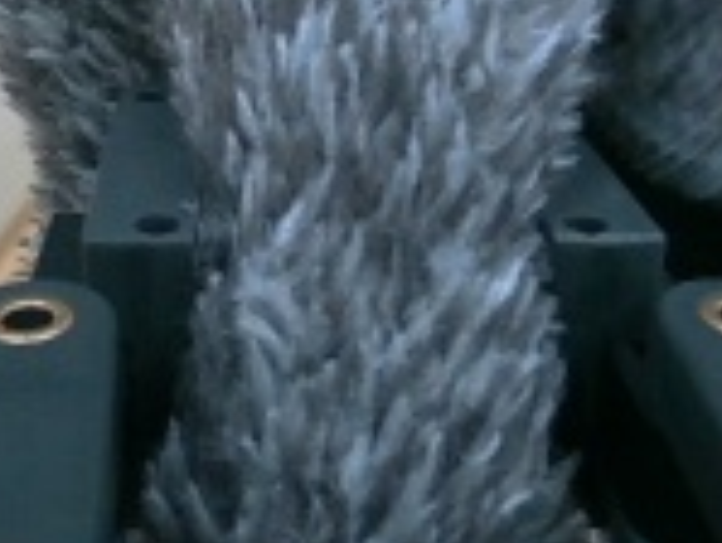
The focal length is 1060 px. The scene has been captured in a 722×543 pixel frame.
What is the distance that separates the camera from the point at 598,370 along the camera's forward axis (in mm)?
85

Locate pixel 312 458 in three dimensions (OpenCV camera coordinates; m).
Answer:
(-0.004, 0.013, 0.075)

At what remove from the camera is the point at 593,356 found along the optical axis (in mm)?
85

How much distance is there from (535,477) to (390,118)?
29 mm

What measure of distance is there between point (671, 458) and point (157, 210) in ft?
0.136

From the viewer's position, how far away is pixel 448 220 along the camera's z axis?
0.261 ft

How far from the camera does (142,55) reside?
99 millimetres

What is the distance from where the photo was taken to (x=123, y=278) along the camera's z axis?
79mm

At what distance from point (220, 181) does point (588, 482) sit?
3.7 cm

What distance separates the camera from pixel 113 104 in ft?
0.344

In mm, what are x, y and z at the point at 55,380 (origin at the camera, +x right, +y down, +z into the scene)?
(-20, 7, 67)

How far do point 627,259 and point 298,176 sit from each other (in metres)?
0.026

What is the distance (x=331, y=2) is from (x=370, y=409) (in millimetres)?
31

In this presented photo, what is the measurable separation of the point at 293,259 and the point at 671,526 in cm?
3.2

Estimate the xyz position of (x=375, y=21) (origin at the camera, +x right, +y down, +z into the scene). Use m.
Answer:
(0.001, -0.019, 0.081)

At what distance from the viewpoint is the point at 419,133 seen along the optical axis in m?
0.080

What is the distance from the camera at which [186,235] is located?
3.13 inches

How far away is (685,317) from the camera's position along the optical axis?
0.254 ft
